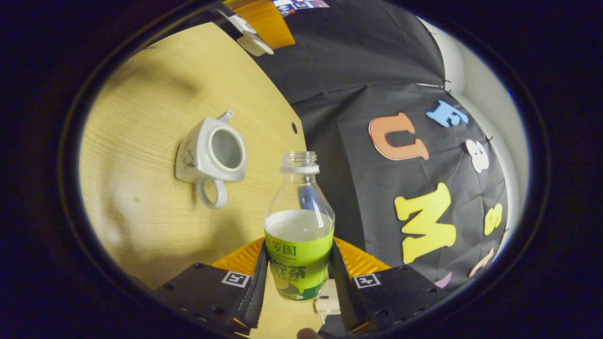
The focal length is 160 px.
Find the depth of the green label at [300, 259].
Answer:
3.9 in.
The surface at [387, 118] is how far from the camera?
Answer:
29.0 in.
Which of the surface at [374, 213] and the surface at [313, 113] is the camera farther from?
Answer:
The surface at [313, 113].
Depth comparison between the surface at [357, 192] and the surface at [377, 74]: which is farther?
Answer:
The surface at [377, 74].
